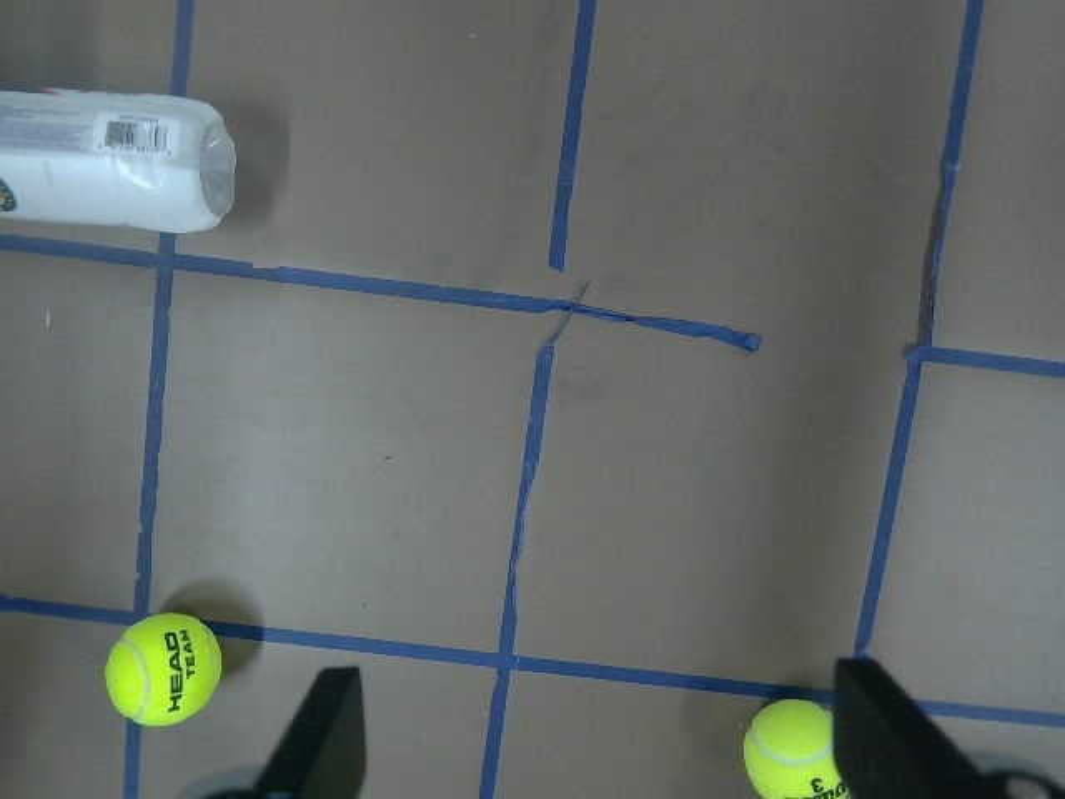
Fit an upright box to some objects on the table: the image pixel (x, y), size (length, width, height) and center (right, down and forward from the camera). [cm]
- yellow tennis ball: [165, 666]; [6.0, 5.5, 6.4]; [-22.4, 16.1, 48.3] cm

